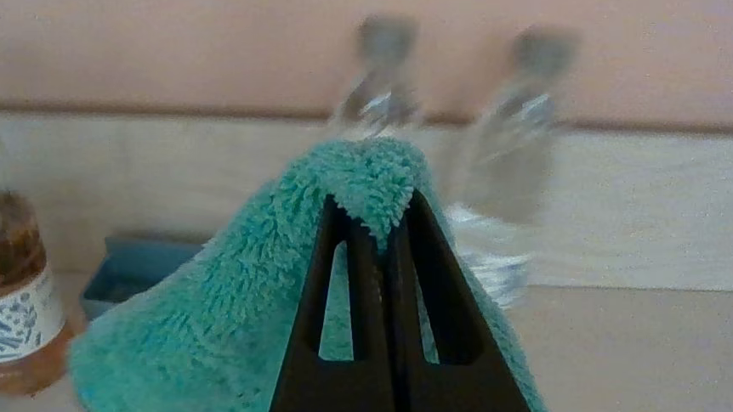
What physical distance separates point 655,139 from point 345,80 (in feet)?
0.758

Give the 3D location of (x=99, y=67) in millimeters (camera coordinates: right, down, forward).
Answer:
(-187, -97, 373)

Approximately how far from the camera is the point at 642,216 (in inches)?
17.94

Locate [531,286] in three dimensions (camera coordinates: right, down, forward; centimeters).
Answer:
(14.2, 7.1, 49.0)

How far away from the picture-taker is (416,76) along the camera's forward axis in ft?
1.309

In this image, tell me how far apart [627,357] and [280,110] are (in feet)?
1.066

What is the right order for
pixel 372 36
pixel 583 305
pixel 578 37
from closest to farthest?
pixel 372 36 → pixel 578 37 → pixel 583 305

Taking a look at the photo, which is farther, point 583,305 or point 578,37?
point 583,305

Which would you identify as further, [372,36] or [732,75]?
[732,75]

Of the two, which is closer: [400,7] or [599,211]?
[400,7]

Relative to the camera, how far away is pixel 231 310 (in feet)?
0.448

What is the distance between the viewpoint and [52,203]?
0.416 m

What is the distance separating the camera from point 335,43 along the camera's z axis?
38.1cm

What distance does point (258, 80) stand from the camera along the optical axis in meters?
0.391

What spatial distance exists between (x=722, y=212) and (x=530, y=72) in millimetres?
246

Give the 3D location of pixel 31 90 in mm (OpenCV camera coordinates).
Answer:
(-241, -83, 379)

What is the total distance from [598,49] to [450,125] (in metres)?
0.114

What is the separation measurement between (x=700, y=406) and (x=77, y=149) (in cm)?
48.4

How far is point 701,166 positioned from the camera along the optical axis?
43.6 centimetres

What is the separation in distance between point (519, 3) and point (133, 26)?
10.19 inches

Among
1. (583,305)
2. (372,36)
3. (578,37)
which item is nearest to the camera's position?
(372,36)

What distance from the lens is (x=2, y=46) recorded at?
358 mm

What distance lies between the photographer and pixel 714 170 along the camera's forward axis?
439 mm
